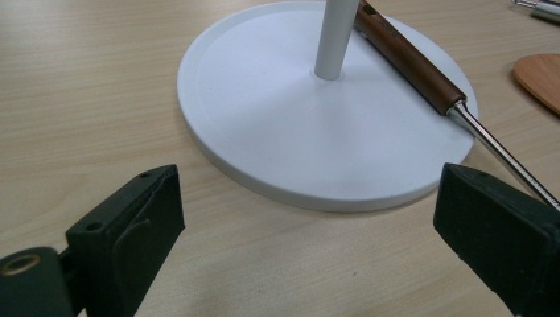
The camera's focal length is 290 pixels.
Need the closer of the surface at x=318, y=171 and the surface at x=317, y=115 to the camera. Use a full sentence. Of the surface at x=318, y=171 and the surface at x=317, y=115, the lower depth value goes to the surface at x=318, y=171.
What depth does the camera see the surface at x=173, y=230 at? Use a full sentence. The scene depth at the surface at x=173, y=230 is 86 millimetres.
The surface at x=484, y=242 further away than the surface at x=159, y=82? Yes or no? No.
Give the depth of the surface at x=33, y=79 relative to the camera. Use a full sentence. The surface at x=33, y=79 is at a depth of 201 millimetres.
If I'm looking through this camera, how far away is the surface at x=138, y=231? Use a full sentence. The z-distance from the camera to the surface at x=138, y=231 is 66 millimetres.
